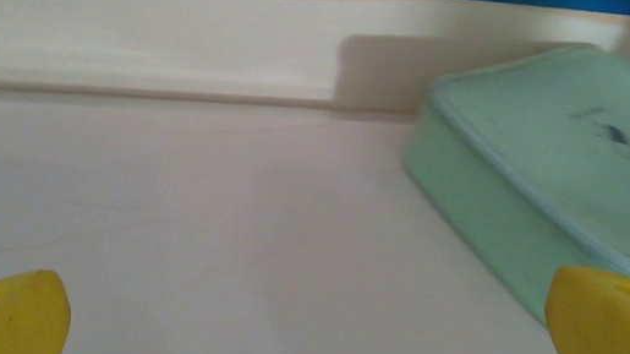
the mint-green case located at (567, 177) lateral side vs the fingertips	right
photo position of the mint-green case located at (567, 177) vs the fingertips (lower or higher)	higher
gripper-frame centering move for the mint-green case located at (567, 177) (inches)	right: 8, down: 5
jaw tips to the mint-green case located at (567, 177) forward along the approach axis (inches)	9
